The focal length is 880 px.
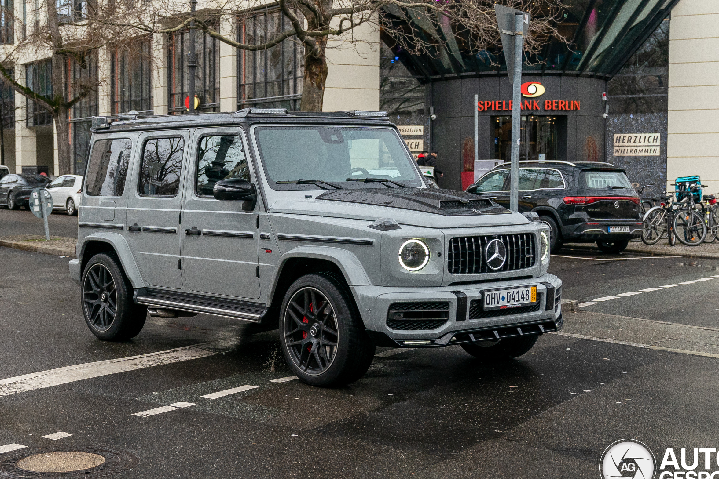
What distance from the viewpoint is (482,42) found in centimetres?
1998

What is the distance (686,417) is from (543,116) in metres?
26.6

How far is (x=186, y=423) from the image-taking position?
5.43 meters

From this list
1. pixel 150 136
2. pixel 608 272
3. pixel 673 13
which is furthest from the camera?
pixel 673 13

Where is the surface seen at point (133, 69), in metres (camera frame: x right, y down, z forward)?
(-10.17, -7.65, 39.34)

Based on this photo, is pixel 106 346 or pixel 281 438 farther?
pixel 106 346

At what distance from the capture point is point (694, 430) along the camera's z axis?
17.3 ft

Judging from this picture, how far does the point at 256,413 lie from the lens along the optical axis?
565cm

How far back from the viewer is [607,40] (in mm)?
29573

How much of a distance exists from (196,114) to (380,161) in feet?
5.39

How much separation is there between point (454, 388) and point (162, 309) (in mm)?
2779

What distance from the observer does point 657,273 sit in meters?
13.9

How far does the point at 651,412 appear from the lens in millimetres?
5686

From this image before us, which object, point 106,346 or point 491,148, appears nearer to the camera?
point 106,346

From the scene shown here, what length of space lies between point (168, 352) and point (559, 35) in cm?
1585

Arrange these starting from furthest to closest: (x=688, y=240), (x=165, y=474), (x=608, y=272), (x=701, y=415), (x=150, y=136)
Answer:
(x=688, y=240)
(x=608, y=272)
(x=150, y=136)
(x=701, y=415)
(x=165, y=474)

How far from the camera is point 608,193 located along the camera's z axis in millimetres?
16172

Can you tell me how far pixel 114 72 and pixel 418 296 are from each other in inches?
1561

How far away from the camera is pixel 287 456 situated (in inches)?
188

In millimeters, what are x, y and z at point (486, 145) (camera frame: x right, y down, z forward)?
(4548, -3365, 31533)

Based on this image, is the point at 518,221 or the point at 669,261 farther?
the point at 669,261

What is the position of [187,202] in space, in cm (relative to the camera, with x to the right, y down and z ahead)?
(-144, -31, 733)

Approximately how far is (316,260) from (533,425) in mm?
1981
